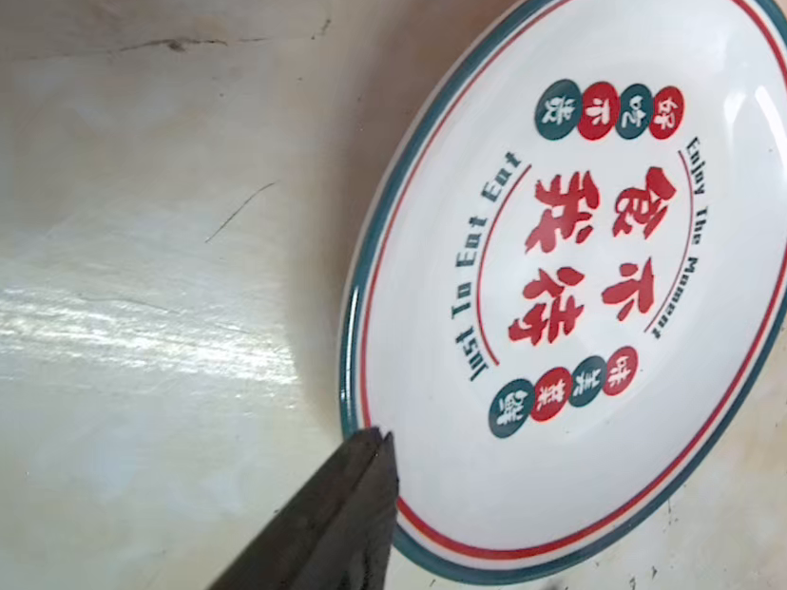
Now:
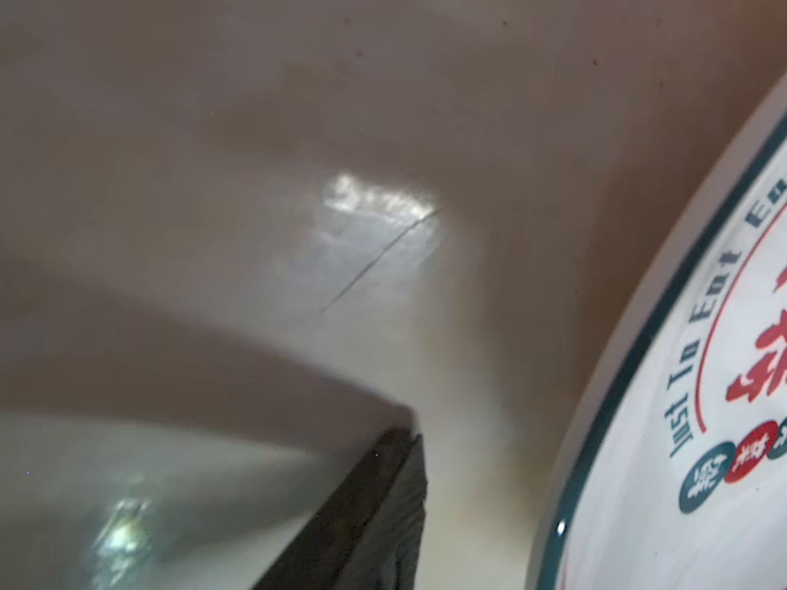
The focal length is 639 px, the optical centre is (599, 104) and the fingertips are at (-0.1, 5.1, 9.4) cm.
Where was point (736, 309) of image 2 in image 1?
[495, 262]
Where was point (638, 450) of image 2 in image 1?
[437, 368]
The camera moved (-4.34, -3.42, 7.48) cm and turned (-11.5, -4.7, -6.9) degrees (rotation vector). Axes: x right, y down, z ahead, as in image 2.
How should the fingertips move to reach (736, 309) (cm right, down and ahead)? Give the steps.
Same point in image 1: (495, 262)
Lens distortion: small
With the camera's turn undone = (495, 262) rotated by (11.5, 4.7, 6.9) degrees = (540, 120)
Shift in x = 540 - 736 = -196 px
Pixels from centre = 540 - 599 = -59 px
Depth = (focal length * move right - pixels from centre * move ahead) / shift = (639 * (-4.34) - (-59) * 7.48) / (-196) = (-2773.26 - (-441.32)) / (-196) = -2331.94 / (-196) = 11.9 cm
Right of the camera: about 2.5 cm
Down from the camera: about 3.6 cm
From the fingertips = (right, down, depth) - fingertips = (2.5, 3.6, 11.9) - (-0.1, 5.1, 9.4) = (2.6, -1.5, 2.5) cm
Would closing now pinch that exact spot? no
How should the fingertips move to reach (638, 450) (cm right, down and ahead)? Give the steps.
Same point in image 1: (437, 368)
Lens distortion: small
With the camera's turn undone = (437, 368) rotated by (11.5, 4.7, 6.9) degrees = (478, 208)
Shift in y = 208 - 450 = -242 px
Pixels from centre = 208 - 104 = 104 px
Depth = (focal length * move down - pixels from centre * move ahead) / shift = (639 * (-3.42) - 104 * 7.48) / (-242) = (-2185.38 - 777.92) / (-242) = -2963.3 / (-242) = 12.2 cm
Right of the camera: about 0.7 cm
Down from the camera: about 6.2 cm
From the fingertips = (right, down, depth) - fingertips = (0.7, 6.2, 12.2) - (-0.1, 5.1, 9.4) = (0.8, 1.1, 2.8) cm
Would closing now pinch that exact spot? no
